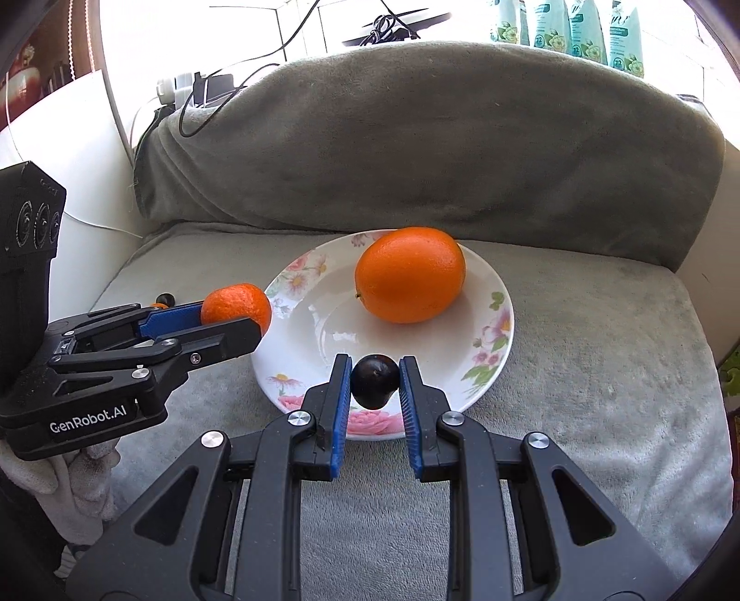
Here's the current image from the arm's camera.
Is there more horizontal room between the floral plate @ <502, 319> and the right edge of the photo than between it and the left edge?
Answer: no
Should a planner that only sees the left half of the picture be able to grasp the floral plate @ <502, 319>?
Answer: no
